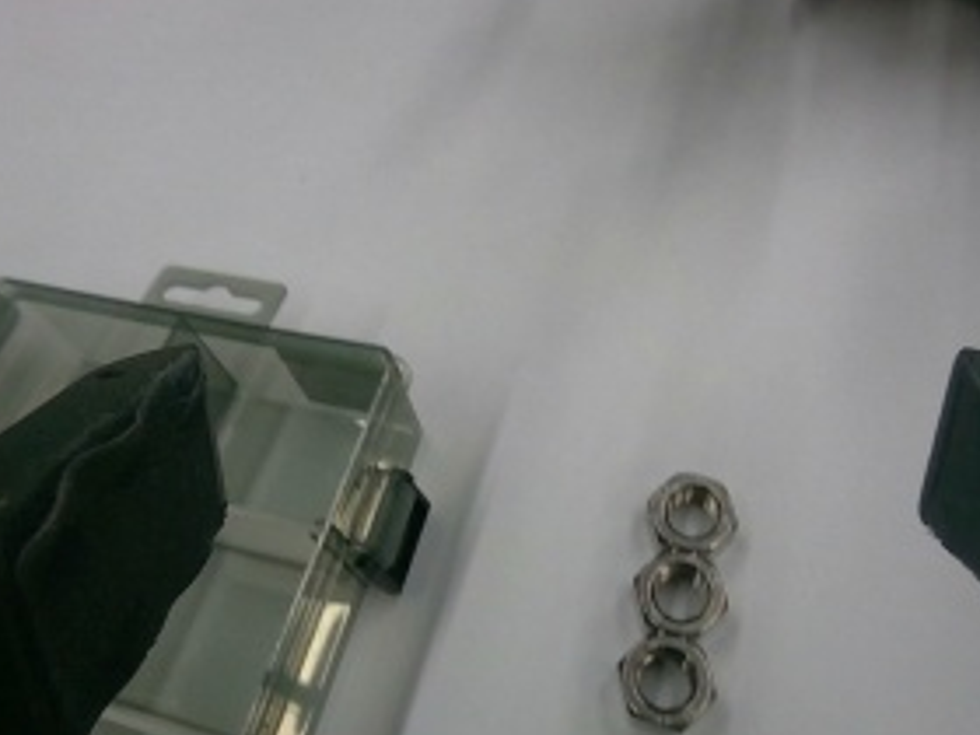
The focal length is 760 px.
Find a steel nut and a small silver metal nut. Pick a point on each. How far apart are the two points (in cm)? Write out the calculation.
Steel nut: at (663, 659), depth ≈ 18.6 cm
Small silver metal nut: at (680, 568), depth ≈ 19.3 cm
Difference in the image plane ≈ 2.2 cm
Depth difference = 19.3 - 18.6 = 0.7 cm
Total distance = sqrt(difference in the image plane^2 + depth difference^2) = sqrt(2.2^2 + 0.7^2) = 2.3 cm
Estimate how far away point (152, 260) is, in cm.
27.1
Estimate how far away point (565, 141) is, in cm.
27.8
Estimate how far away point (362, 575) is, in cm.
18.8
